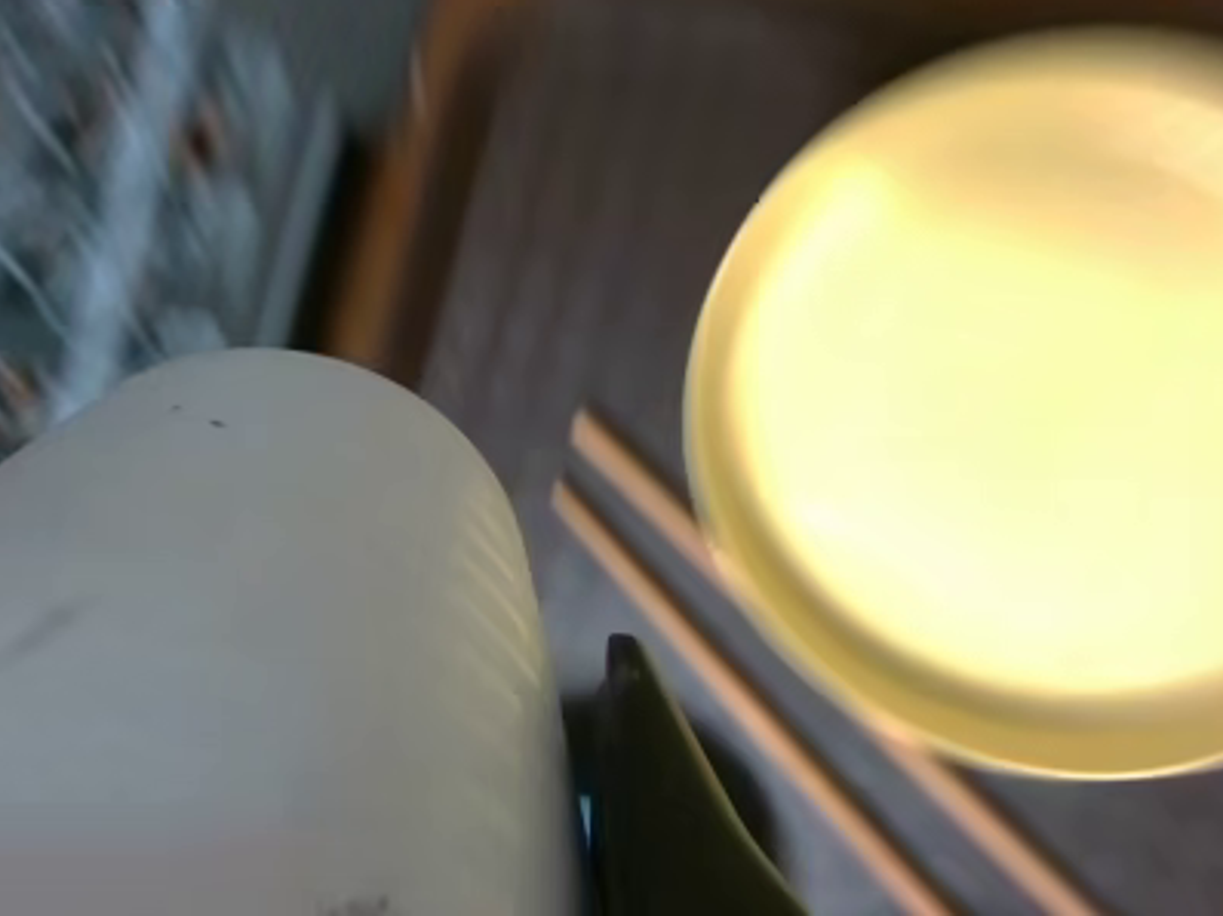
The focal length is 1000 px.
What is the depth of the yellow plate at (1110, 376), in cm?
26.9
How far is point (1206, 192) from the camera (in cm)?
26.1
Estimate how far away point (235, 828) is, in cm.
5.5
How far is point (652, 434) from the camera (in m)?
0.315
